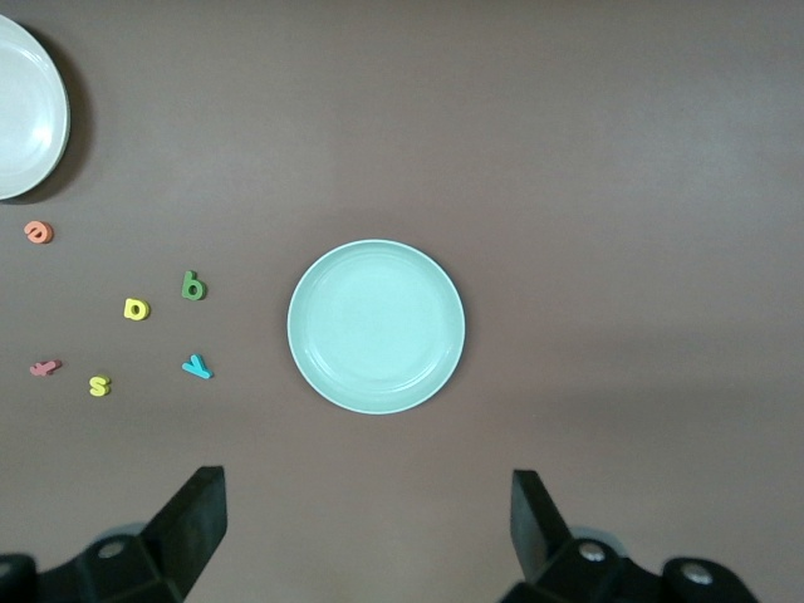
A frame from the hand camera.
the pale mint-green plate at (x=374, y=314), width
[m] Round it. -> roughly 0.20 m
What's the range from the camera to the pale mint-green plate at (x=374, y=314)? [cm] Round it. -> 56 cm or so.
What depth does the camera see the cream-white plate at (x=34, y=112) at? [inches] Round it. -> It's 21 in away.
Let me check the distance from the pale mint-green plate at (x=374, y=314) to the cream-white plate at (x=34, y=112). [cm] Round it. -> About 44 cm, straight-line.
